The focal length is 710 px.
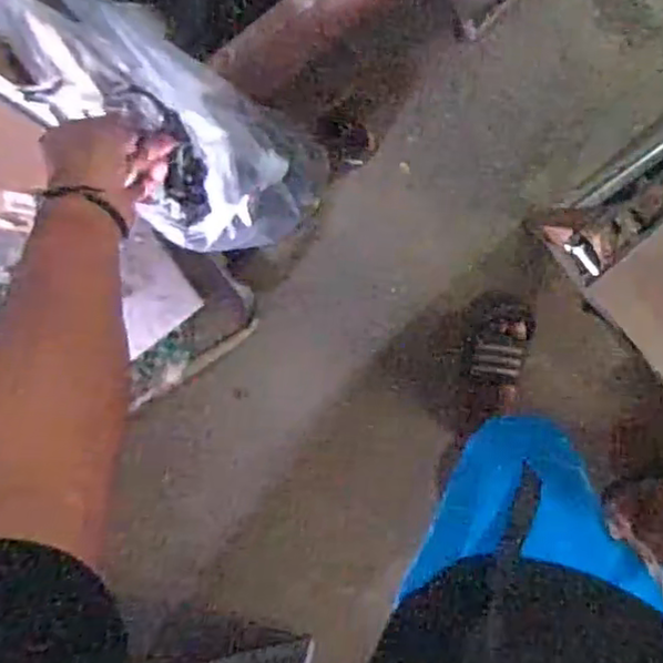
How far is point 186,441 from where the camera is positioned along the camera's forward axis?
1.397 metres

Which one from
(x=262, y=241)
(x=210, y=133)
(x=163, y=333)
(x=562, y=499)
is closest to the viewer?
(x=562, y=499)

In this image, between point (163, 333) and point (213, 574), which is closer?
point (163, 333)

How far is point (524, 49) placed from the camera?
1.241 meters

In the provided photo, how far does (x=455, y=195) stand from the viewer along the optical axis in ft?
4.428

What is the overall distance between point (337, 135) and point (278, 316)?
366 mm

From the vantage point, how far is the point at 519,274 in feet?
4.446

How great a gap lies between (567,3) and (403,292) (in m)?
0.635

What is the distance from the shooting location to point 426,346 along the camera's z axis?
1.433m

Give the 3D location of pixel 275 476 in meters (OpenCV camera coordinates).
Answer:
(-0.094, 0.274, 1.482)

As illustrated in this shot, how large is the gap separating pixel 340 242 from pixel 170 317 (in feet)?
1.299

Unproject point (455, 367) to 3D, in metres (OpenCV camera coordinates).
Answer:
(0.253, 0.069, 1.418)

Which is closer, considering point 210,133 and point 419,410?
point 210,133

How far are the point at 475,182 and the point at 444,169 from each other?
0.066 meters

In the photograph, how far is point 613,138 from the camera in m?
1.269

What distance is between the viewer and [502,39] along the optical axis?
4.051ft

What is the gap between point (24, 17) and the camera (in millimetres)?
713

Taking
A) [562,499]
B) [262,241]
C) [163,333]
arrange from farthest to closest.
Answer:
[163,333], [262,241], [562,499]

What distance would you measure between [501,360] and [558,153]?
1.382ft

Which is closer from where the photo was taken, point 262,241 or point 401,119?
point 262,241

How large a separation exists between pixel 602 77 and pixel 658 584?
99.9 cm

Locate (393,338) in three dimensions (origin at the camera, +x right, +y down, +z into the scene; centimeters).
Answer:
(13.1, 1.1, 144.5)

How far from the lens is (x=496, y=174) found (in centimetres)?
132.8
